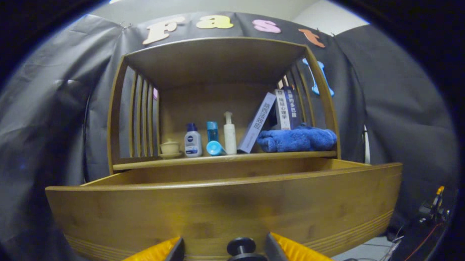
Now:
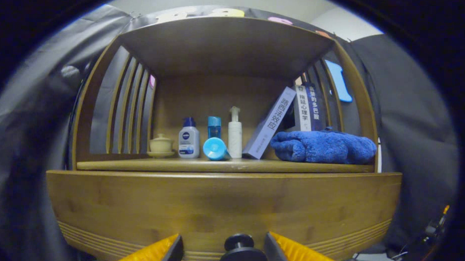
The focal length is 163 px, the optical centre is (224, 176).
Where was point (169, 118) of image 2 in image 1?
[174, 124]
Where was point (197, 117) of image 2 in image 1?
[197, 123]
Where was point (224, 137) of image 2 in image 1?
[221, 137]
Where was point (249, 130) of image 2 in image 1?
[241, 130]
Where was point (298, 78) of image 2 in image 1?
[280, 81]
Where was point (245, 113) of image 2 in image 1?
[236, 116]
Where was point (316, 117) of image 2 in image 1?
[294, 115]
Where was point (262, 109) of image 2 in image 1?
[250, 111]
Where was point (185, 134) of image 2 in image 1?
[190, 138]
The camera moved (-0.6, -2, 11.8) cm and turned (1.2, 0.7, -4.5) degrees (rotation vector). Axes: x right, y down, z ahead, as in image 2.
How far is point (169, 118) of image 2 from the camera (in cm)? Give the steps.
Same point in image 1: (174, 124)
Lens distortion: too large to triangulate
Depth by eye ~ 52.1 cm
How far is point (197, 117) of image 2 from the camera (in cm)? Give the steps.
Same point in image 1: (197, 123)
Lens distortion: too large to triangulate
Depth by eye ~ 52.4 cm
